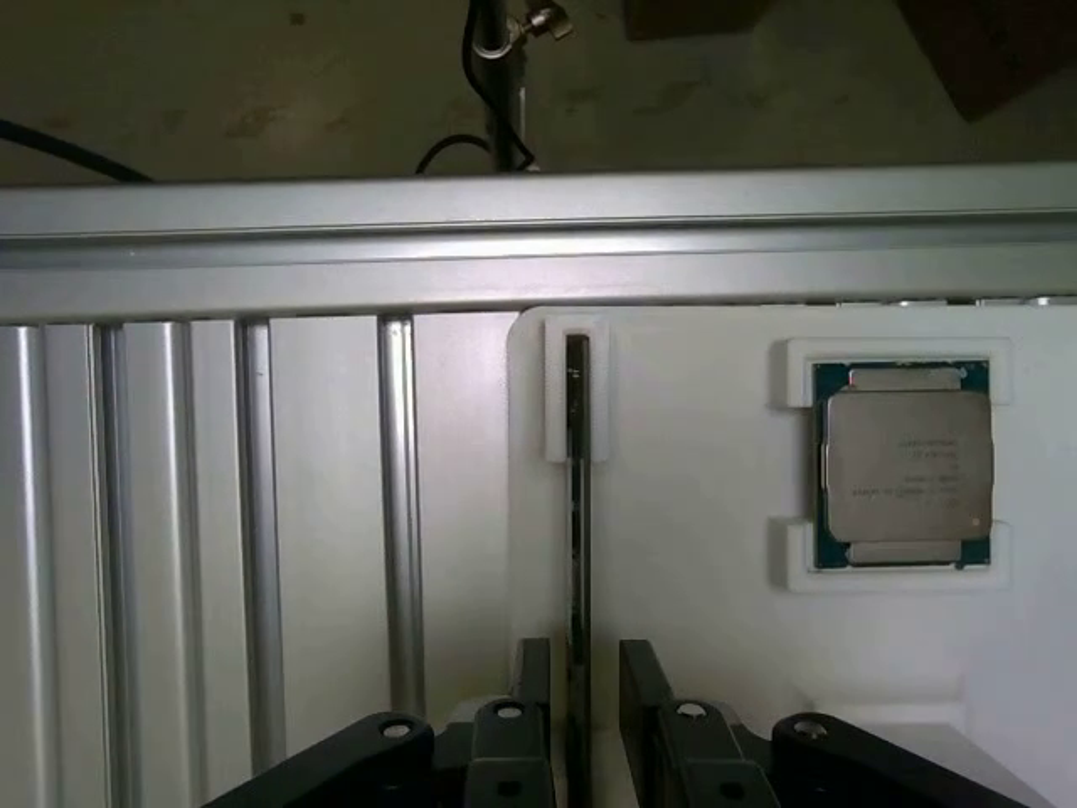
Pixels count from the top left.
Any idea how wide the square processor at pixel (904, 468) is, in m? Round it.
Best guess: 0.04 meters.
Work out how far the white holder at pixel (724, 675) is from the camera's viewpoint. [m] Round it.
It's about 0.18 meters away.
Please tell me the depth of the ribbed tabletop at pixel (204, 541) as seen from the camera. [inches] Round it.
It's about 7 inches away.
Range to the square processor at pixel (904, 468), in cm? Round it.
Close to 16 centimeters.
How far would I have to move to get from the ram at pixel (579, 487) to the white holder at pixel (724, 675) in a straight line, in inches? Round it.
About 3 inches, straight-line.
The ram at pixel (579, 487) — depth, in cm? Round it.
Roughly 16 centimeters.
